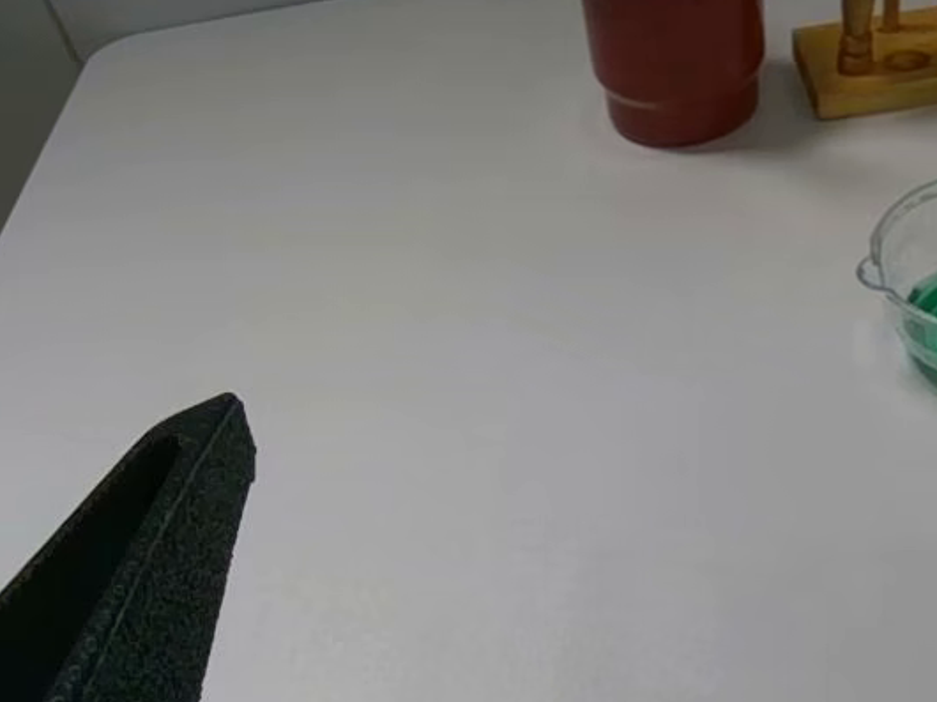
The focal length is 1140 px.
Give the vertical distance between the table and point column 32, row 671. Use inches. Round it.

8

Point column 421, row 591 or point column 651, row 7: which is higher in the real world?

point column 651, row 7

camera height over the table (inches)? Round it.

11

